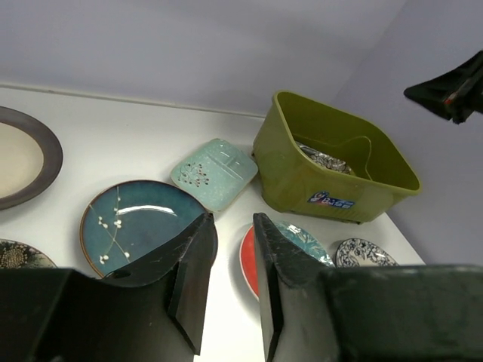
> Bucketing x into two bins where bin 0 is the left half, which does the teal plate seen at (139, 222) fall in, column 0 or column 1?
Column 0
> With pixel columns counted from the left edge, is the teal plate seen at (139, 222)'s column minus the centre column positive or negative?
Negative
